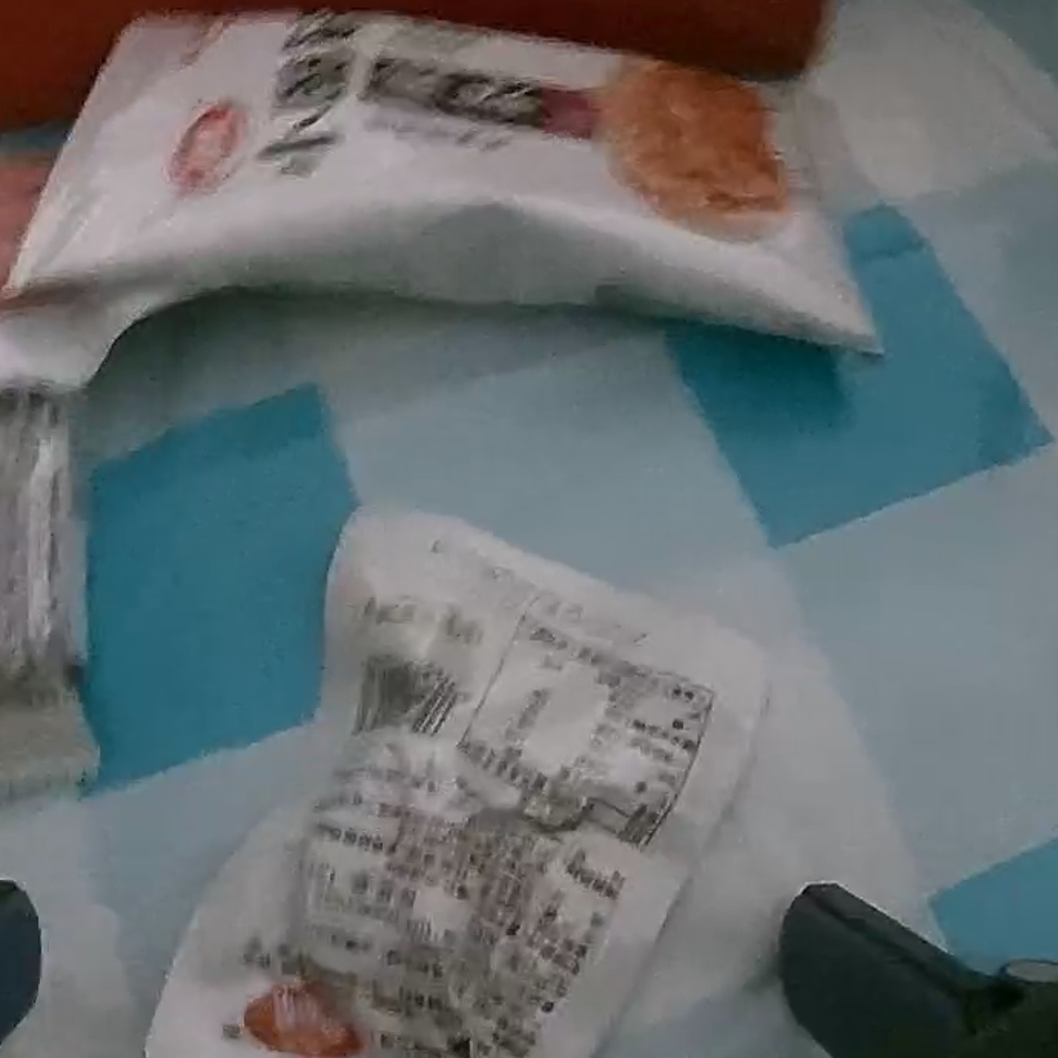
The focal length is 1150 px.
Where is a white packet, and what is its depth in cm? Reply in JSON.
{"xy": [542, 742], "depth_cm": 15.7}
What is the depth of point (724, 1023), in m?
0.14
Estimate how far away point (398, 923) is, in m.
0.15
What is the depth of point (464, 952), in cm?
14.6
